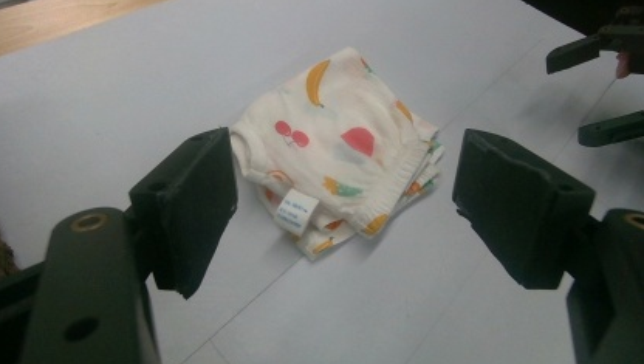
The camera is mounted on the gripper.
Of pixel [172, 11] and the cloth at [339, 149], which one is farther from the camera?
Measured from the camera, the farther of the cloth at [339, 149] and pixel [172, 11] is pixel [172, 11].
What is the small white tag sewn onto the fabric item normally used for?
It normally gives information such as the brand, size or care instructions.
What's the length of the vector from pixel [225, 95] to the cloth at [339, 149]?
The direct distance between pixel [225, 95] and the cloth at [339, 149] works out to 11.6 cm.
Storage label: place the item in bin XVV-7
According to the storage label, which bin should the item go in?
Bin XVV-7
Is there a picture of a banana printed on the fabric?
Yes, a yellow banana is printed on the fabric.
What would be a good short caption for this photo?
Folded fruit-print fabric between gripper jaws
